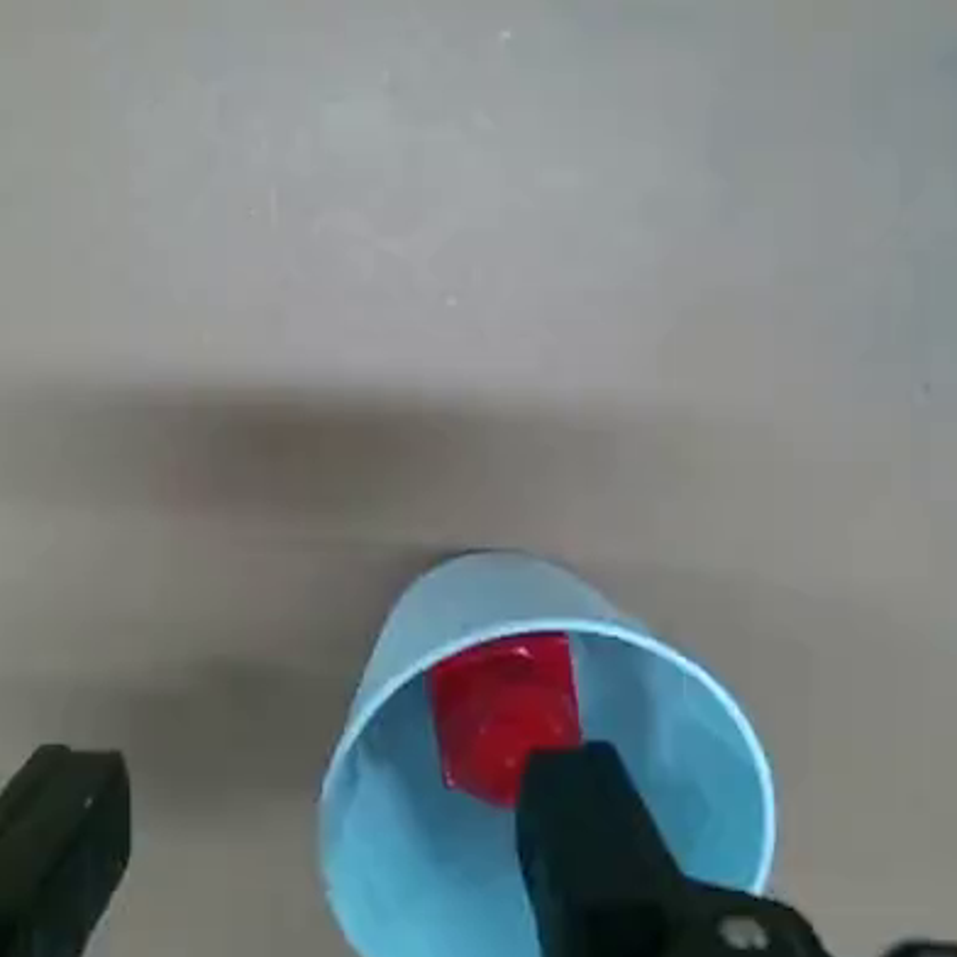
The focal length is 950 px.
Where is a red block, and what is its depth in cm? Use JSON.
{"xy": [499, 714], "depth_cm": 18.4}
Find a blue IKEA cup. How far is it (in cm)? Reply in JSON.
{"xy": [452, 906], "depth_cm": 18.5}
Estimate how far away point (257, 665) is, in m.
0.236
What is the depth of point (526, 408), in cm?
22.6
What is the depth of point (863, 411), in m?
0.228
